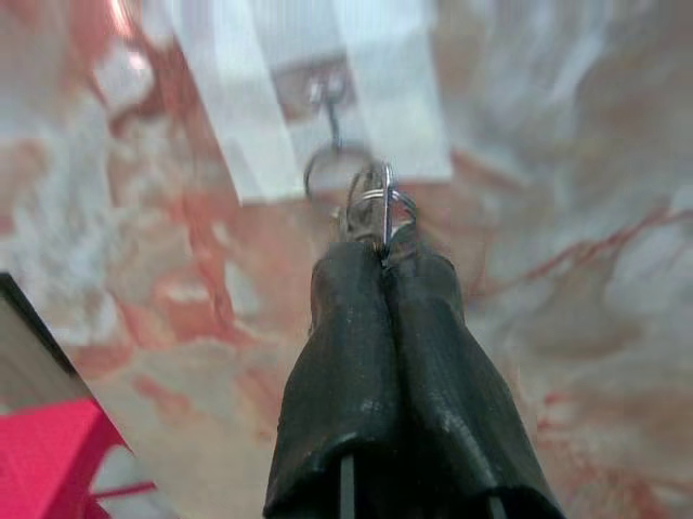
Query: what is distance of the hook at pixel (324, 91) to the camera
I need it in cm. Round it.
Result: About 19 cm.
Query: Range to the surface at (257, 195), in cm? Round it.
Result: About 22 cm.
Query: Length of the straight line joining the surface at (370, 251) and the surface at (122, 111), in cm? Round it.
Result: Best guess: 17 cm.
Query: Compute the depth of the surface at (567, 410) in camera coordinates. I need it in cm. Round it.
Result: Maybe 28 cm.
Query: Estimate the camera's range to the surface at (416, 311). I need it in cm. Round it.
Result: Estimated at 7 cm.
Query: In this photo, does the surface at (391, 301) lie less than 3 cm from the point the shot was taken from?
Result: no
